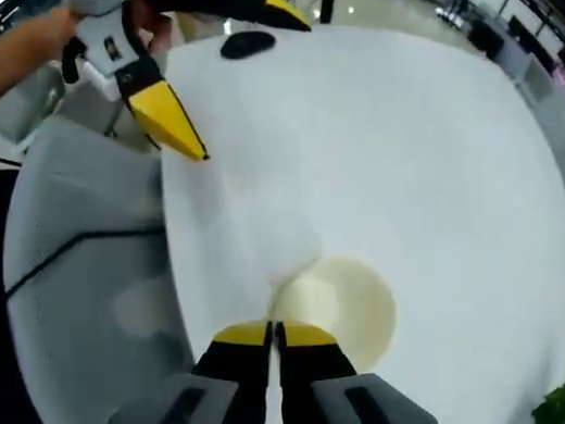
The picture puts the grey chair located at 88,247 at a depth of 16 centimeters.
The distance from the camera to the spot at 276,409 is 18 centimeters.
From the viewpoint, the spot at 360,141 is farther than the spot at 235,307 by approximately 7 centimeters.
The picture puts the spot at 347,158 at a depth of 28 centimeters.
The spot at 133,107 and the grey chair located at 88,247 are 16 centimeters apart.
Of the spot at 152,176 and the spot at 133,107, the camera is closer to the spot at 133,107.
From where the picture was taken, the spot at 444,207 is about 27 centimeters away.
